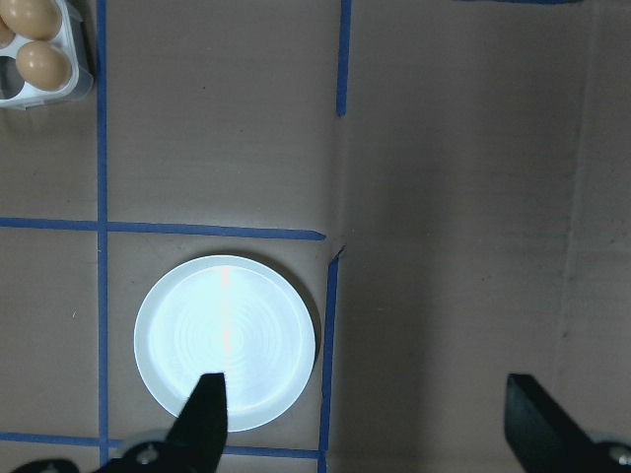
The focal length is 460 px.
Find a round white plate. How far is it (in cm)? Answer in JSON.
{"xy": [226, 342], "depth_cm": 47.4}
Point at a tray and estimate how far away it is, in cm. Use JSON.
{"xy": [38, 95], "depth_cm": 42.4}
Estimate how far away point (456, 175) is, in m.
0.45
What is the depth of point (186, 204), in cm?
46.4
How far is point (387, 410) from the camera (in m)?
0.48
